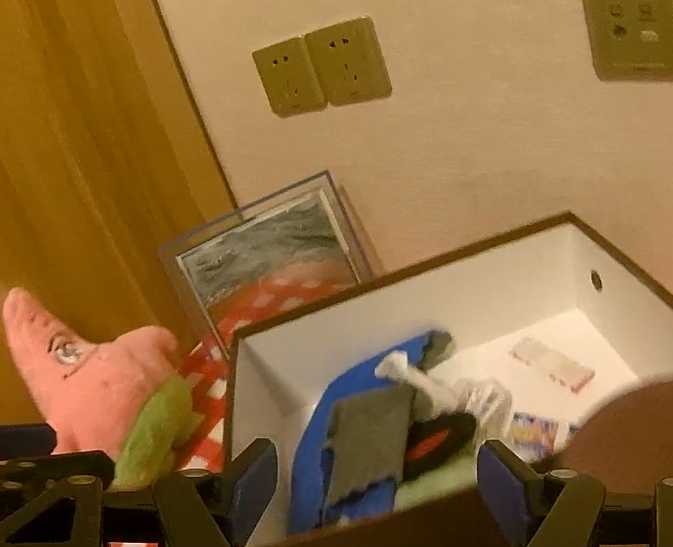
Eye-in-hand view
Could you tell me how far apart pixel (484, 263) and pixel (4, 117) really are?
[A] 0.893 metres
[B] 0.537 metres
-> B
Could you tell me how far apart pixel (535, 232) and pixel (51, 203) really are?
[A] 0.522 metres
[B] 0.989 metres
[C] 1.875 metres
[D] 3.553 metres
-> A
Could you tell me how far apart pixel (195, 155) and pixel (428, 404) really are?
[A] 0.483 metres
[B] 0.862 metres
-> A
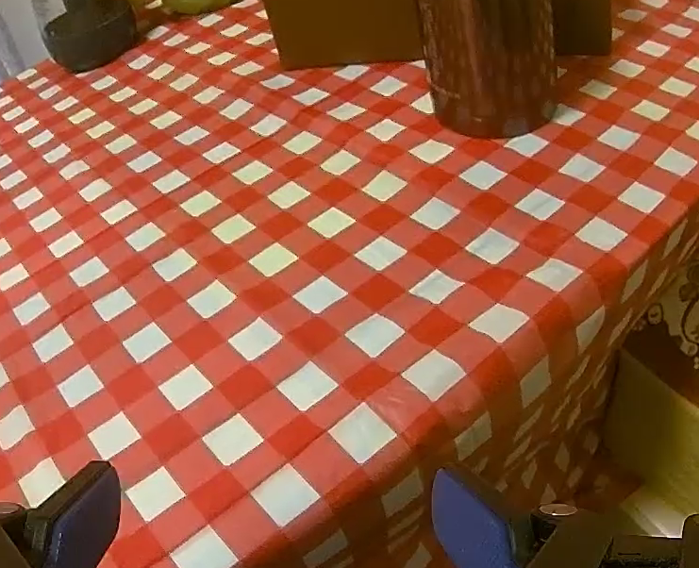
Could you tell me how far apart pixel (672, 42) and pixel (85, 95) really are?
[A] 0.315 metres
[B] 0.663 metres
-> B
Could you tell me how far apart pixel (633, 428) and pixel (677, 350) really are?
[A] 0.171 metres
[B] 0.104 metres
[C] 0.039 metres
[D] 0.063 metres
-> B
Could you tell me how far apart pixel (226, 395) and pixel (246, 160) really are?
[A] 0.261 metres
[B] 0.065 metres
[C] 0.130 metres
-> A
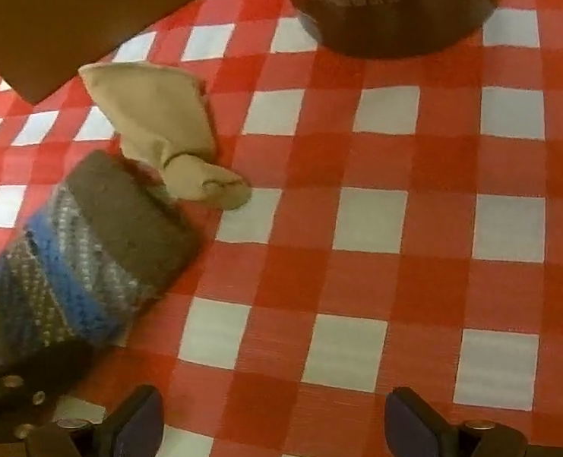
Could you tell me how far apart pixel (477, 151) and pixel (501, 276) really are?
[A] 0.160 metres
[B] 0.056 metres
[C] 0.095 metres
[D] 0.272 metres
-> B
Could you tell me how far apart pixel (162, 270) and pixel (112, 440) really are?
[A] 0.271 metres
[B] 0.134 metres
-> B
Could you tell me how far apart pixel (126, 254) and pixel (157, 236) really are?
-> 0.015 metres
